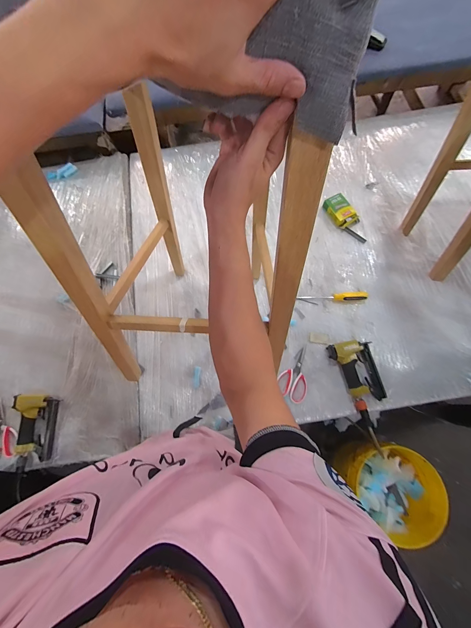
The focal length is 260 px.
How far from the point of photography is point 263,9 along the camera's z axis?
17.4 centimetres

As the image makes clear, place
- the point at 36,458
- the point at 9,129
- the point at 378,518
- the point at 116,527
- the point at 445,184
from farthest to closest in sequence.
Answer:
the point at 445,184 > the point at 378,518 > the point at 36,458 > the point at 116,527 > the point at 9,129

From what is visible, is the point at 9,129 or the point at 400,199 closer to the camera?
the point at 9,129

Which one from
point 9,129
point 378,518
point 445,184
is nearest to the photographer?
point 9,129

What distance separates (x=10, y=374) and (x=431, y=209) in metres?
1.668

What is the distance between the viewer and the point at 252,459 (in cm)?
28.0

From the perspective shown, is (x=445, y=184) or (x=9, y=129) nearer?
(x=9, y=129)

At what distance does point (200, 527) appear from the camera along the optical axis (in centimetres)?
19.4

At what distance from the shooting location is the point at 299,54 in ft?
0.668

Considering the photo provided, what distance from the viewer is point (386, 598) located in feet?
0.534

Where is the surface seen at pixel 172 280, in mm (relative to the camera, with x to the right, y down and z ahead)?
(-231, -124, 965)

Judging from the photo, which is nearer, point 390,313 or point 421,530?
point 390,313

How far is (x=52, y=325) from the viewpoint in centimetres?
92.1

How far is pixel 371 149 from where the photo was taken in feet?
3.699

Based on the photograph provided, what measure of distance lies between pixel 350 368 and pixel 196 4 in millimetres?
858

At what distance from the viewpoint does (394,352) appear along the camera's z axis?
0.864m

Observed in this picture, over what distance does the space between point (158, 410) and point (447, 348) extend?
95.6cm

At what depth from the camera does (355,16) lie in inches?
7.59

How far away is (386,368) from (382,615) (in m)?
0.799

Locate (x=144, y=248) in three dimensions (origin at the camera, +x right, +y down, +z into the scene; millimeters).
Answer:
(-230, -167, 662)

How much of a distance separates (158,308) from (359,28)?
841mm

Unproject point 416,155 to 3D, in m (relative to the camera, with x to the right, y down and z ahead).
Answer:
(0.734, -0.643, 1.063)

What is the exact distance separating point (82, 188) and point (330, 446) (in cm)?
163.4
